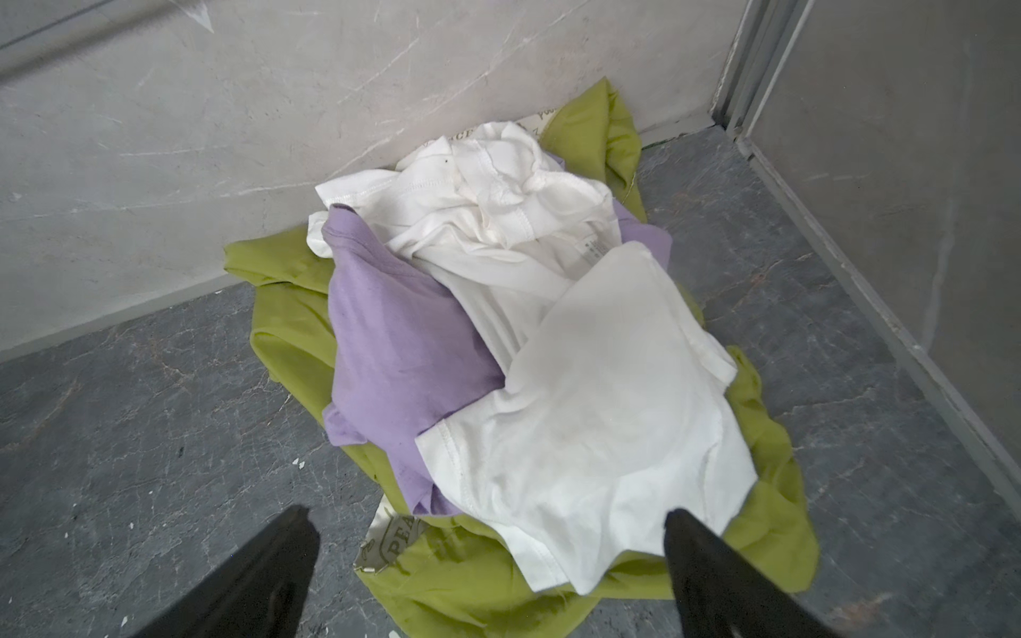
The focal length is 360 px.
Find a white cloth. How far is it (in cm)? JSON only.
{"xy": [604, 442], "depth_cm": 20.0}
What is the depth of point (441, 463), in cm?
20.7
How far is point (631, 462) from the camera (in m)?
0.199
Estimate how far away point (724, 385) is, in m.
0.217
